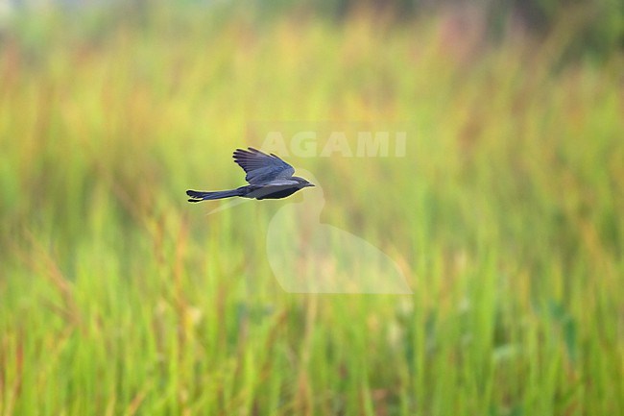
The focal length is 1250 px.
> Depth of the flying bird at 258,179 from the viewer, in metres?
2.775 metres, roughly.
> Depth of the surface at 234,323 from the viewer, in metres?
4.112 metres, roughly.
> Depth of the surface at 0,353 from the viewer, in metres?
3.766 metres, roughly.
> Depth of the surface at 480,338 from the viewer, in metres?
4.139 metres, roughly.
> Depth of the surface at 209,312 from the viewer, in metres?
4.040 metres, roughly.
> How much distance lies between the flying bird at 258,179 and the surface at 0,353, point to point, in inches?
Around 54.3 inches, point to point.
